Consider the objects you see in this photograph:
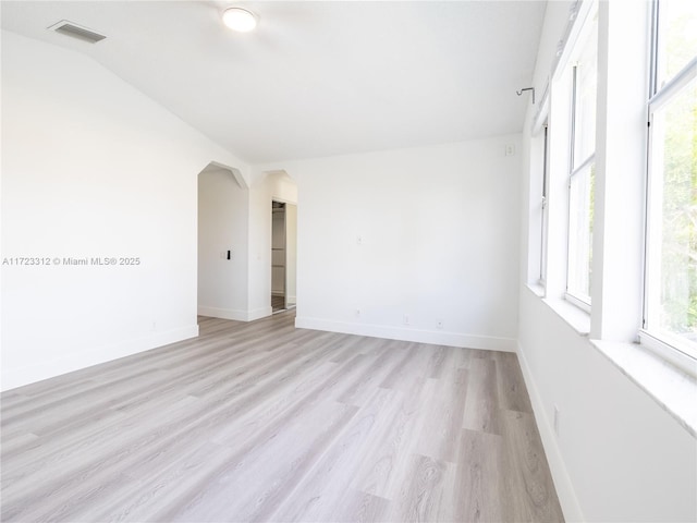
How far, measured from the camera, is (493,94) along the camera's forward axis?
3.20 m

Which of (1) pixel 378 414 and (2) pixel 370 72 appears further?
(2) pixel 370 72

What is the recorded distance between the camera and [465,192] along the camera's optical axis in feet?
13.5

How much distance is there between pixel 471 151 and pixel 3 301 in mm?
4995

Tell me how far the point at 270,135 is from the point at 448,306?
3.31 meters

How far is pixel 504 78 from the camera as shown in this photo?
2977 mm

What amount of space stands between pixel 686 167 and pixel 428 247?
3.44m

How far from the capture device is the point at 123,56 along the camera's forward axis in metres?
3.23

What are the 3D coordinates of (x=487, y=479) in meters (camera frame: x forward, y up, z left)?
(1.70, -1.15, -0.73)

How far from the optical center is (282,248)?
746 centimetres

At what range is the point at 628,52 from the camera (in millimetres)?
1073

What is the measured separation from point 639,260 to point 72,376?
14.0ft

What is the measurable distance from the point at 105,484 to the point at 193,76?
11.7ft

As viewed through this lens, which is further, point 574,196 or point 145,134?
point 145,134

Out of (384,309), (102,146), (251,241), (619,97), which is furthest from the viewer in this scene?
(251,241)

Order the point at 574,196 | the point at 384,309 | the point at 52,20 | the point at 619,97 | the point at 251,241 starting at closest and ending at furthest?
1. the point at 619,97
2. the point at 574,196
3. the point at 52,20
4. the point at 384,309
5. the point at 251,241

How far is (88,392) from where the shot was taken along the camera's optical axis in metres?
2.75

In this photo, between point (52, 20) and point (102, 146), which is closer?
point (52, 20)

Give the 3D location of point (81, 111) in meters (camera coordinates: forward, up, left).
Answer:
(3.27, 1.51, 2.70)

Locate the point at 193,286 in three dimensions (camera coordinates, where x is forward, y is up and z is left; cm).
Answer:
(455, -34, 218)

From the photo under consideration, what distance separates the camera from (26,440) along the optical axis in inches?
80.4

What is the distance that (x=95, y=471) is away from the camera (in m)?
1.76

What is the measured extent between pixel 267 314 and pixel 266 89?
374 cm
